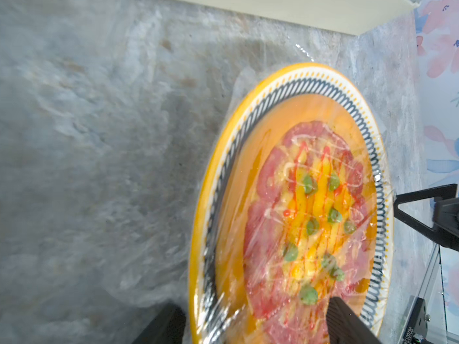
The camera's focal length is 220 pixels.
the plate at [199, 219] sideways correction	Left by 0.020 metres.
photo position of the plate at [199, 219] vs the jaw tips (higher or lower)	Higher.
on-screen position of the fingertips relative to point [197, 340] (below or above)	Above.
